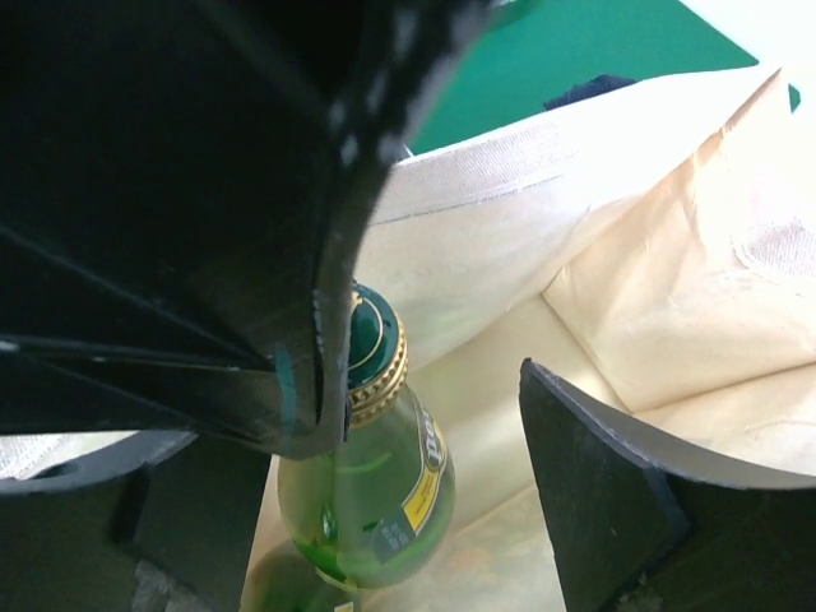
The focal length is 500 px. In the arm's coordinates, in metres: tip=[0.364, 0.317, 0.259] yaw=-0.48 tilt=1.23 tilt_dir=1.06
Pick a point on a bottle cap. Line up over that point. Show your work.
Bottle cap: at (378, 351)
Going straight down, the gripper lands at: (399, 376)
Offset right in the image ≈ -0.008 m
Offset up in the image ≈ -0.006 m (measured parallel to the ground, though from here the point appears above the landing spot)
Image right, in the arm's axes = (cos(yaw), sin(yaw)) = (cos(-0.48), sin(-0.48)) = (0.887, -0.462)
Image up, in the arm's axes = (-sin(yaw), cos(yaw)) = (0.462, 0.887)
Move = offset right × image right + offset up × image up = -0.008 × (0.887, -0.462) + (-0.006) × (0.462, 0.887) = (-0.010, -0.002) m
New position = tip + move = (0.364, 0.317) + (-0.010, -0.002) = (0.354, 0.315) m
Distance to move = √((-0.010)² + (-0.002)²) = 0.010 m
Lined up before the move (within 0.02 m)? 0.010 < 0.02, so yes
